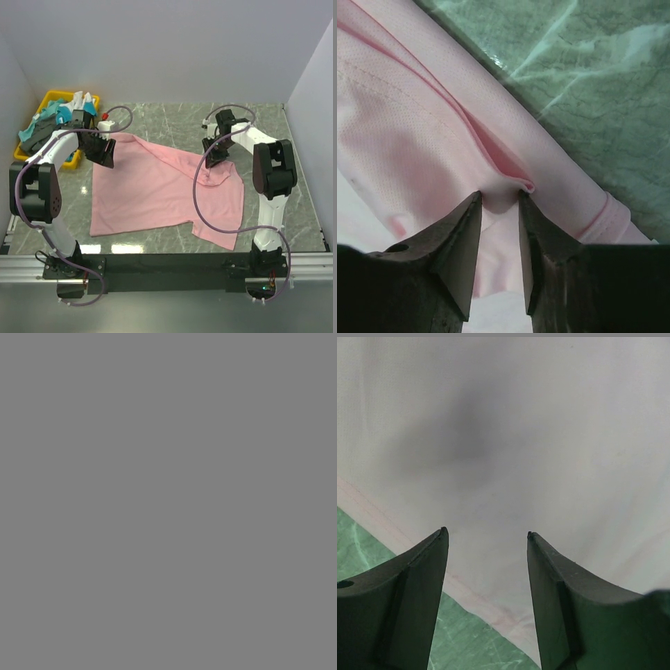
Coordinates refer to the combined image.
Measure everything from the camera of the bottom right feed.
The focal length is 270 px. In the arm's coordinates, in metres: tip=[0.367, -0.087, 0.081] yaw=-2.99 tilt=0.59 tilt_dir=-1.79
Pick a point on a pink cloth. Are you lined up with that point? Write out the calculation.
Pink cloth: at (506, 426)
Where the gripper would land: (470, 498)
Offset right in the image ≈ 0.028 m
Offset up in the image ≈ 0.054 m
Image right, in the arm's axes = (cos(yaw), sin(yaw)) = (cos(-2.99), sin(-2.99)) = (-0.989, -0.151)
Image up, in the arm's axes = (-sin(yaw), cos(yaw)) = (0.151, -0.989)
Move = offset right × image right + offset up × image up = 0.028 × (-0.989, -0.151) + 0.054 × (0.151, -0.989) = (-0.020, -0.058) m
New position = tip + move = (0.367, -0.087) + (-0.020, -0.058) = (0.347, -0.145) m
Distance to move = √((-0.020)² + (-0.058)²) = 0.061 m
Lined up (within 0.02 m)? 0.061 ≥ 0.02, so no
